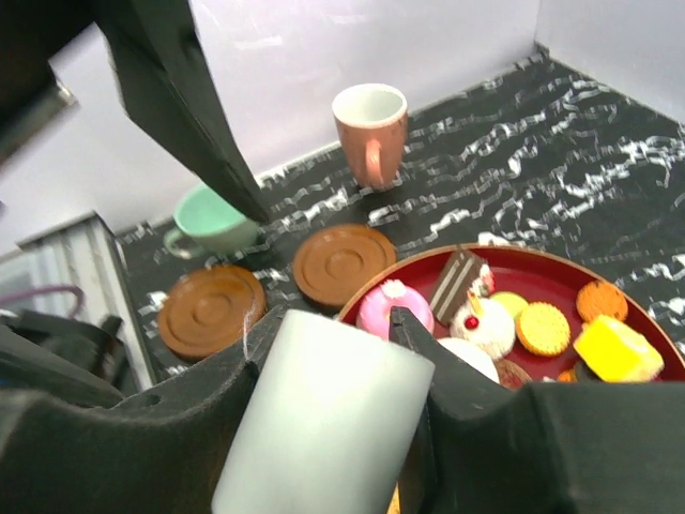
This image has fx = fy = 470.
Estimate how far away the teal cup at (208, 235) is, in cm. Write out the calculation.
Actual size ≈ 7.3 cm
Edges: (176, 210), (230, 252)
Apparent size = √((230 − 176)² + (252 − 210)²) = 68 px
Depth = focal length × actual size ÷ apparent size = 470 × 7.3 ÷ 68 = 50.5 cm
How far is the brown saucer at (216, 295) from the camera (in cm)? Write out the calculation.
Actual size ≈ 10.7 cm
Edges: (161, 337), (258, 282)
Apparent size = √((258 − 161)² + (337 − 282)²) = 112 px
Depth = focal length × actual size ÷ apparent size = 470 × 10.7 ÷ 112 = 44.9 cm
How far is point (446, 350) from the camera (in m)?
0.103
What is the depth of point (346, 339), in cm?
8.7
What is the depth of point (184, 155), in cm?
18.7
